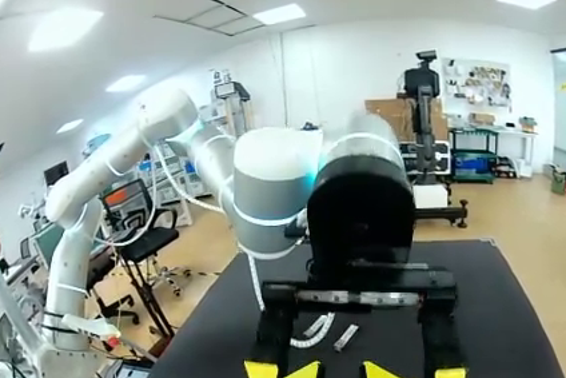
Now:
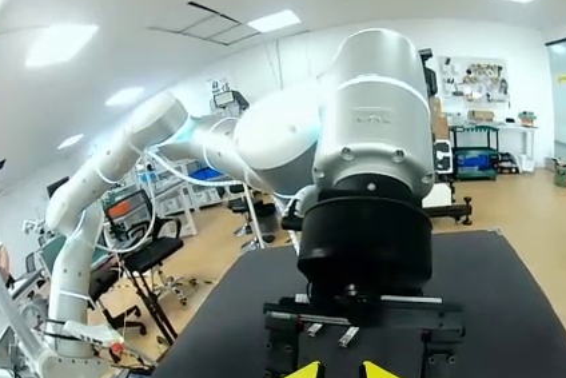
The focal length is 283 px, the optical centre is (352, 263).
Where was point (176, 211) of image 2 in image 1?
[172, 200]
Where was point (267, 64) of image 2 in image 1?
[270, 56]
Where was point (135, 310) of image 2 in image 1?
[128, 299]
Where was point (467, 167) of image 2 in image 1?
[465, 169]
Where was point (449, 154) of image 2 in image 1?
[447, 155]
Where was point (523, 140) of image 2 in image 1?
[523, 146]
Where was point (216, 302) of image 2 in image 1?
[213, 301]
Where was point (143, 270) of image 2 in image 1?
[138, 260]
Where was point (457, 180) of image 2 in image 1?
[454, 182]
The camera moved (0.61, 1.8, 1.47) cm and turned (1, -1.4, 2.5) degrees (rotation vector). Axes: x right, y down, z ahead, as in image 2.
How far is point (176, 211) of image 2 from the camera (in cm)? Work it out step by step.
In image 1: (172, 200)
Lens distortion: too large to triangulate
Depth by eye ≈ 394.9 cm
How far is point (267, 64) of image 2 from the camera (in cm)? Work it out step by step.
In image 1: (270, 56)
Lens distortion: too large to triangulate
Depth by eye ≈ 305.7 cm
